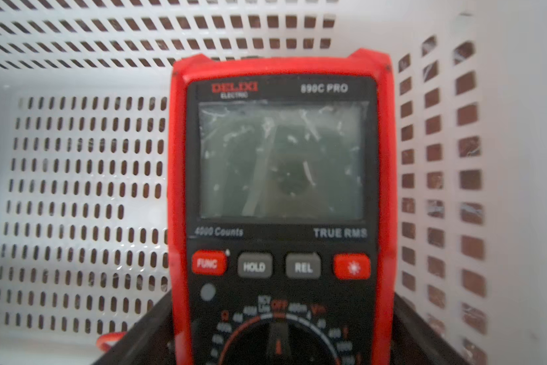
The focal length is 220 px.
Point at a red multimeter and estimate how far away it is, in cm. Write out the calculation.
Pixel: (283, 156)
Edges: (168, 208), (396, 207)
Size in pixels = sqrt((396 - 168)^2 + (208 - 207)^2) = 228 px
Physical size: about 7.4 cm
Distance = focal length * physical size / size in pixels = 220 * 7.4 / 228 = 7.1 cm
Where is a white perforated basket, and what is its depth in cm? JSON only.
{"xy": [80, 36], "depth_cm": 13.5}
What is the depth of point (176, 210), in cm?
7.5
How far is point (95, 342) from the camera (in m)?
0.163
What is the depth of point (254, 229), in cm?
7.3
